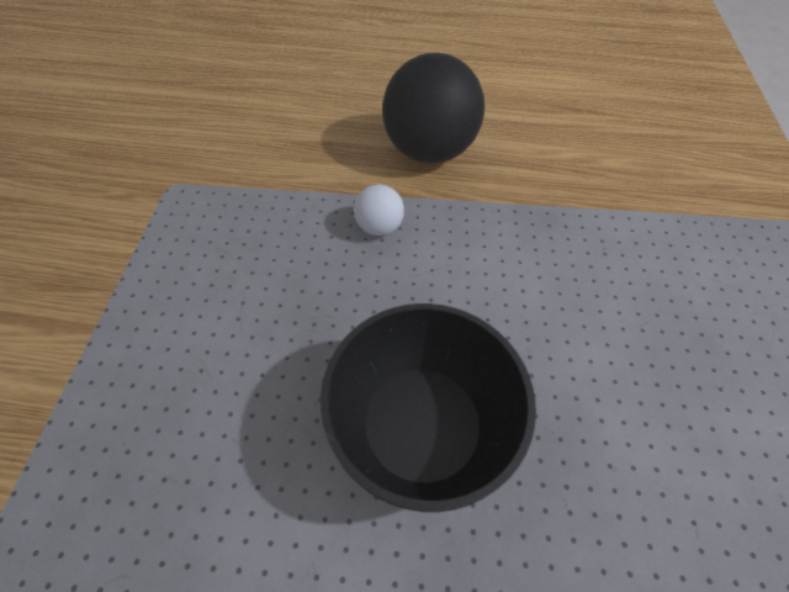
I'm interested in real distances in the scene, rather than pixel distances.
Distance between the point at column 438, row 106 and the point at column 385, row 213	0.07 m
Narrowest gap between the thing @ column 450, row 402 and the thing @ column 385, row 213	0.07 m
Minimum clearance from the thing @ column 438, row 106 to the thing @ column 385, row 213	0.03 m
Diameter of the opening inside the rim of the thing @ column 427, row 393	0.08 m
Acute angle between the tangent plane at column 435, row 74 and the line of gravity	70 deg
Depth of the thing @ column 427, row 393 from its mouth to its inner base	0.04 m
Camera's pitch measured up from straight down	34 deg
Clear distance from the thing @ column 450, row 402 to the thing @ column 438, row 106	0.12 m
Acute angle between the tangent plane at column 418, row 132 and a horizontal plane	80 deg
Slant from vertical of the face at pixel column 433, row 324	11 deg
